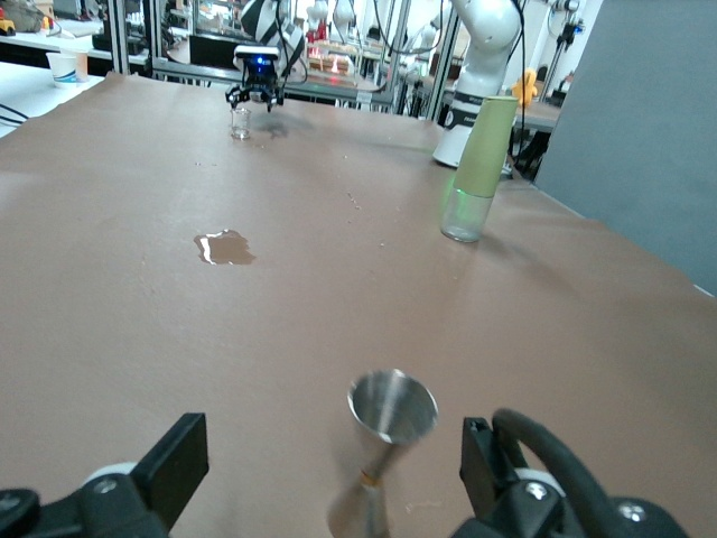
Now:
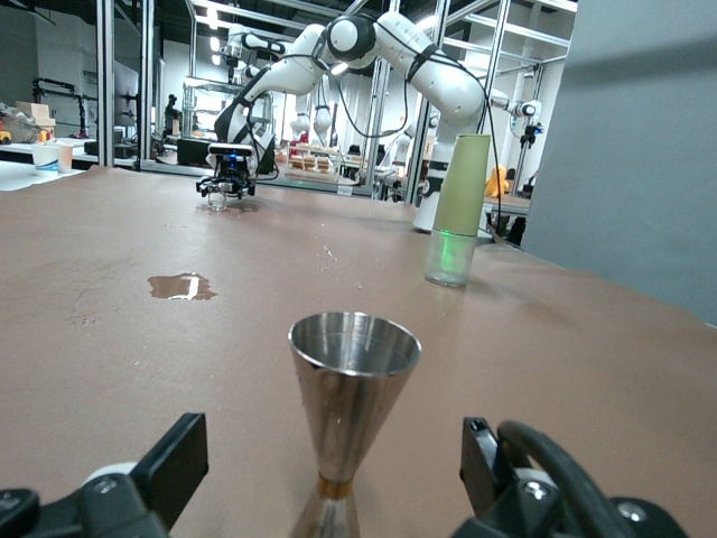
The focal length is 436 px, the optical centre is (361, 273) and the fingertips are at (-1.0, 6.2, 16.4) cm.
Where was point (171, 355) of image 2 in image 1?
[230, 330]
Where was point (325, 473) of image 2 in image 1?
[366, 470]
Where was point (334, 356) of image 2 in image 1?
[375, 421]
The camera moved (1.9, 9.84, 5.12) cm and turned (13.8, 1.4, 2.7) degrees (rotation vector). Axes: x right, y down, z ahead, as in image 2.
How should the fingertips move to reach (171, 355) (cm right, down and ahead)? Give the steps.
Same point in image 1: (230, 330)
Lens distortion: small
With the camera's turn undone = (230, 330) rotated by (-13.8, -1.4, -2.7) degrees = (215, 451)
Disparity in y = 451 − 355 = 96 px
Pixels from centre = 451 − 273 = 178 px
Depth = (focal length × move down − pixels from centre × move ahead) ÷ disparity = (436 × 9.84 − 178 × 5.12) ÷ 96 = (4290.24 − 911.36) ÷ 96 = 3378.88 ÷ 96 = 35.2 cm
Right of the camera ≈ -15.5 cm
Down from the camera ≈ 6.7 cm
Offset = (right, down, depth) − fingertips = (-15.5, 6.7, 35.2) − (-1.0, 6.2, 16.4) = (-14.5, 0.5, 18.8) cm
Would the fingertips close on that exact spot? no
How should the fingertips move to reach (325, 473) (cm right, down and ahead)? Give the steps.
Same point in image 1: (366, 470)
Lens distortion: small
With the camera's turn undone = (366, 470) rotated by (-13.8, -1.4, -2.7) degrees = (369, 615)
Disparity in y = 615 − 473 = 142 px
Pixels from centre = 615 − 273 = 342 px
Depth = (focal length × move down − pixels from centre × move ahead) ÷ disparity = (436 × 9.84 − 342 × 5.12) ÷ 142 = (4290.24 − 1751.04) ÷ 142 = 2539.2 ÷ 142 = 17.9 cm
Right of the camera = (x − centre x) × depth ÷ focal length = (325 − 361) × 17.9 ÷ 436 = -1.5 cm
Down from the camera = (y − centre y) × depth ÷ focal length = (473 − 273) × 17.9 ÷ 436 = 8.2 cm
Offset = (right, down, depth) − fingertips = (-1.5, 8.2, 17.9) − (-1.0, 6.2, 16.4) = (-0.5, 2.0, 1.5) cm
Would the fingertips close on that exact spot? no
